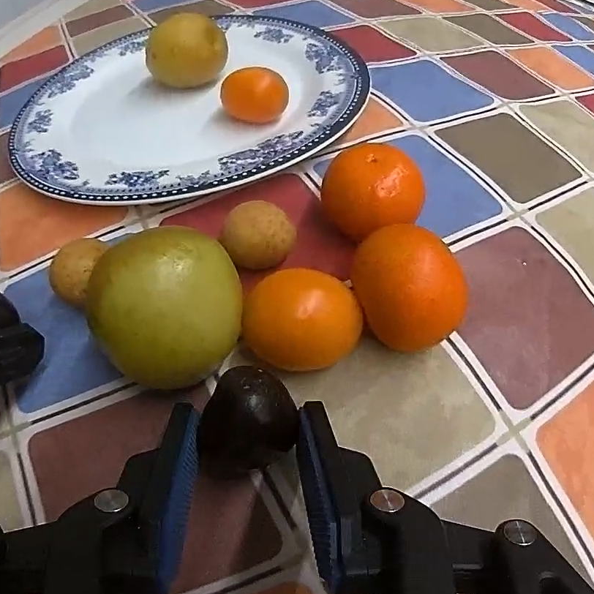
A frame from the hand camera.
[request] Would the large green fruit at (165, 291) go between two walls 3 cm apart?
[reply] No
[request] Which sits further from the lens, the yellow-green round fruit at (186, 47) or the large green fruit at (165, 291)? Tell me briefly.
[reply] The yellow-green round fruit is deeper.
